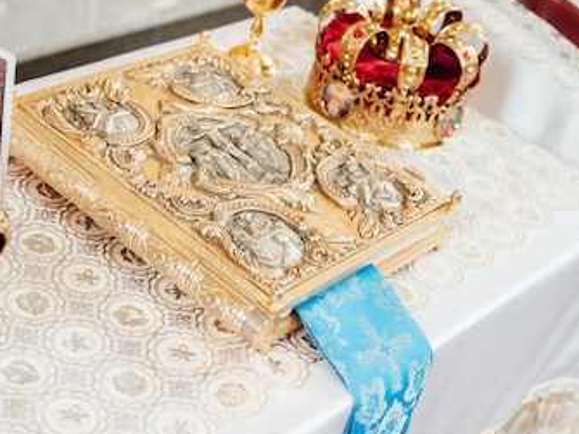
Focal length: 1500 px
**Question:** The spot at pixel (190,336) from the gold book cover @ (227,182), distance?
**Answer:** Approximately 0.17m.

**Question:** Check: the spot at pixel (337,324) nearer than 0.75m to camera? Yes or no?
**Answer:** no

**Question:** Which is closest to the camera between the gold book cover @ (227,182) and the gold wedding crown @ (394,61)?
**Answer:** The gold book cover sits closer.

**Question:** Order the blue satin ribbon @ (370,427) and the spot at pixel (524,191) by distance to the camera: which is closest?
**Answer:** The blue satin ribbon @ (370,427) sits closer.

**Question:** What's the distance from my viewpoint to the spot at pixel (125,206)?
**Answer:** 1.32m, roughly.

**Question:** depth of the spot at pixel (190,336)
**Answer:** Roughly 1.27m.

